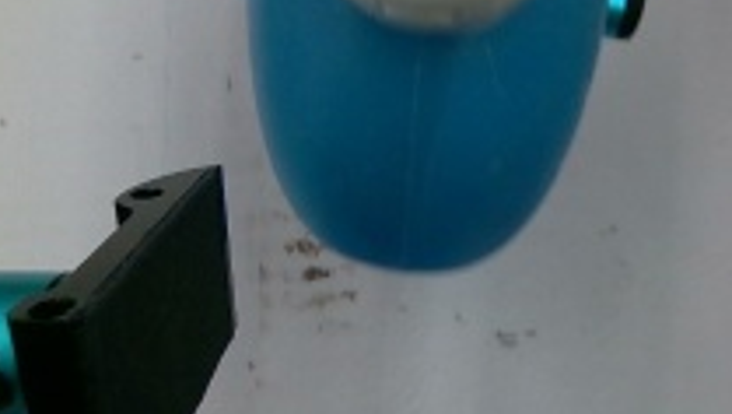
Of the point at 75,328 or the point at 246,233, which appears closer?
the point at 75,328

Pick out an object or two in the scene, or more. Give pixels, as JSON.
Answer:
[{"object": "bottle", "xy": [425, 107]}]

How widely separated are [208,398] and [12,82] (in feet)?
0.49

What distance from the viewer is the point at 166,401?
0.09 metres

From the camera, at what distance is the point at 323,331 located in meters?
0.30

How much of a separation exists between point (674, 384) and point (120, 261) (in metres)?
0.26

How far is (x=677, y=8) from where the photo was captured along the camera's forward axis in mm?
294

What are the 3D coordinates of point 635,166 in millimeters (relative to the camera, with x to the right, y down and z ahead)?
(107, -16, 293)

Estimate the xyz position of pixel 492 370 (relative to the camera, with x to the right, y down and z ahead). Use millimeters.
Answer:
(50, 64, 295)

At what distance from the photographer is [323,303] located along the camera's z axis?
0.30m

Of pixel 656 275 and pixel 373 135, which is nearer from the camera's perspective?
pixel 373 135

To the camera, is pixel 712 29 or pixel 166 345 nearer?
pixel 166 345

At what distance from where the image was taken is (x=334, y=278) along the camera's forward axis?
302mm

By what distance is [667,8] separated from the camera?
295 millimetres

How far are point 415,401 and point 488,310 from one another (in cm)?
4.6

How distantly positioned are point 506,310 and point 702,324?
78mm

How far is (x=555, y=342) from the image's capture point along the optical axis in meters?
0.29

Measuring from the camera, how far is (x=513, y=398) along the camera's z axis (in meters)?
0.29
